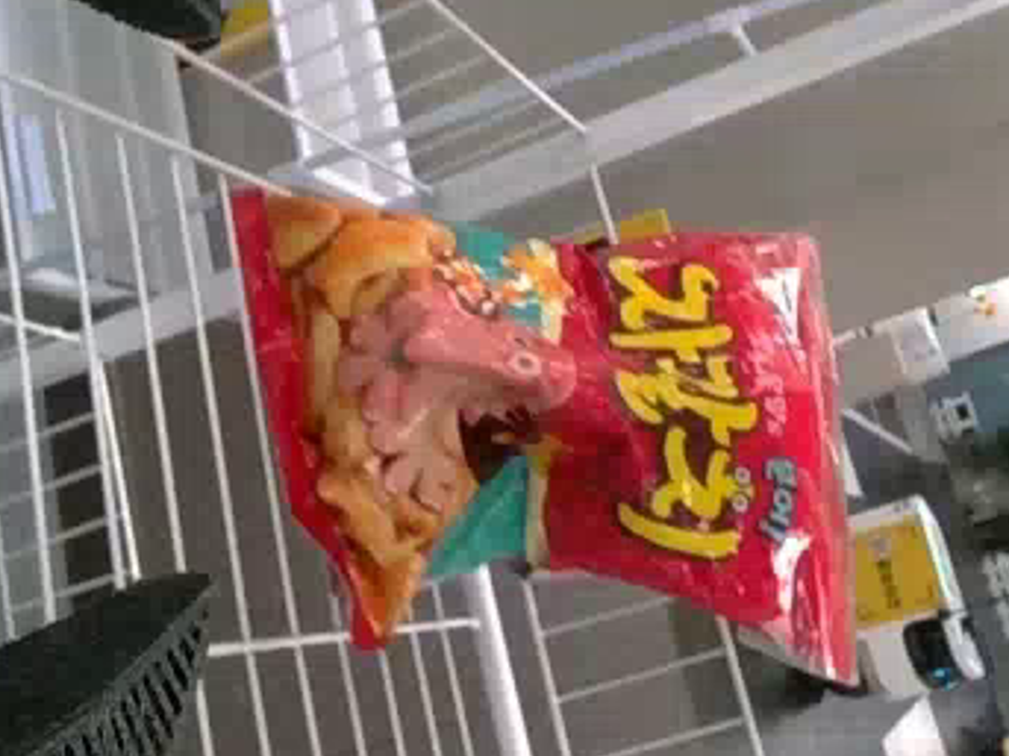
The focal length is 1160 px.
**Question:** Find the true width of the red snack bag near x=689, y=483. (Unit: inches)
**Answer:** Somewhere near 4.3 in.

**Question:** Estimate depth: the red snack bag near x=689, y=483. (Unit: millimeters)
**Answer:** It's 375 mm away.

